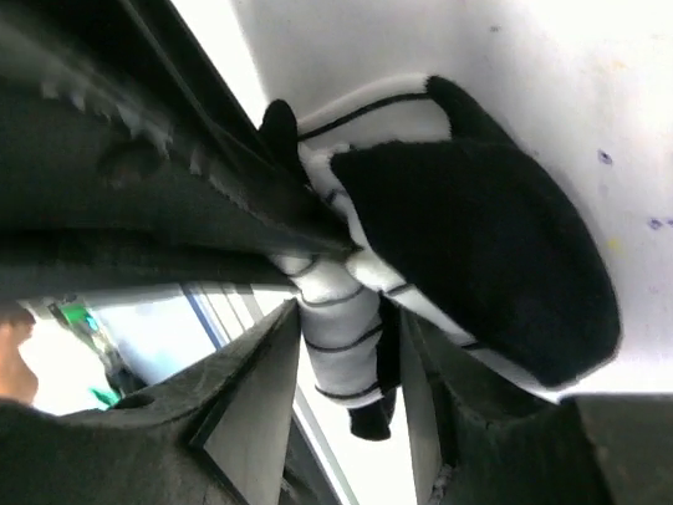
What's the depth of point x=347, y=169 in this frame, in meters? 0.105 meters
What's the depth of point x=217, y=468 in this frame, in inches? 2.8 inches
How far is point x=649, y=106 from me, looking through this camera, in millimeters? 75 millimeters
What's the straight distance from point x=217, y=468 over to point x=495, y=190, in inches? 2.7 inches
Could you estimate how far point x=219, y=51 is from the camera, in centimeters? 15.4 centimeters
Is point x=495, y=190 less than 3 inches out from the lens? No
